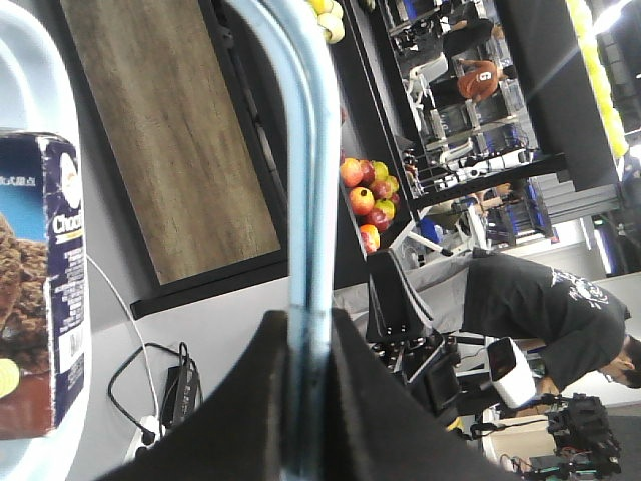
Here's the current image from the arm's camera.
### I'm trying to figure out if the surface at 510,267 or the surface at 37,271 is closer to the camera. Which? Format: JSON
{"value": "surface at 37,271"}

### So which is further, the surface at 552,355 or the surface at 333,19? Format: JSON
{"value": "surface at 552,355"}

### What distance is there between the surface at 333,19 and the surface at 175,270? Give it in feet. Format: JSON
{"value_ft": 2.9}

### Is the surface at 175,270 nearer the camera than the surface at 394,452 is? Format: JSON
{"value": false}

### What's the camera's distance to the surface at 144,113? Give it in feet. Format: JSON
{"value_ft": 4.4}

